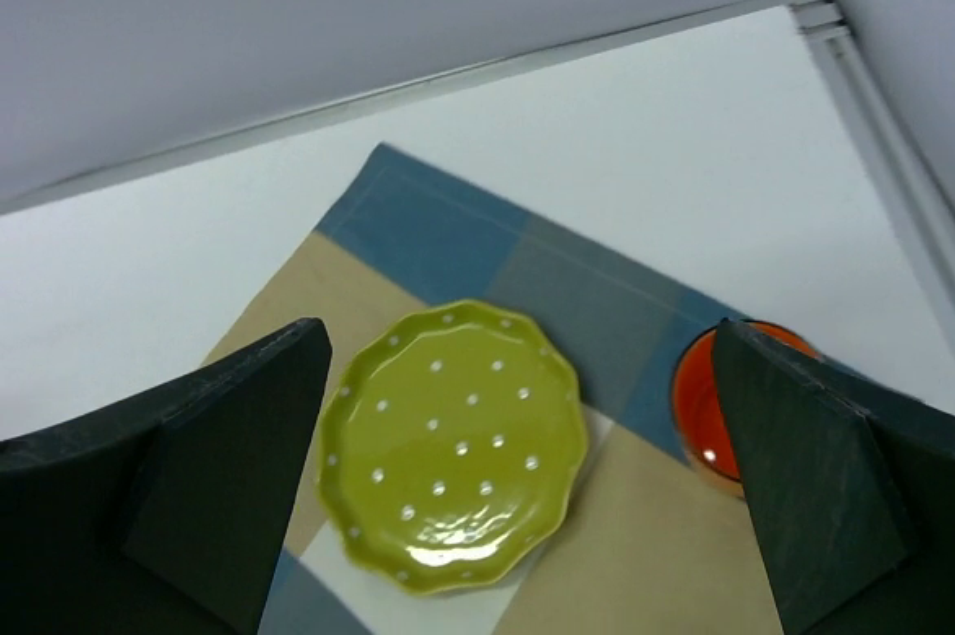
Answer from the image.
(1) How much further along its pointing direction must the tool tip go to reach the level of the green plate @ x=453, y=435, in cm?
Solution: 10.9
(2) How far forward until the jaws are level with the orange cup, in cm?
Solution: 8.9
(3) How far left/right must the TCP travel to sit in line with the green plate, in cm?
Solution: left: 4.4
(4) Could you work out how far sideways the hand must move to line up with the orange cup, in cm?
Solution: right: 9.8
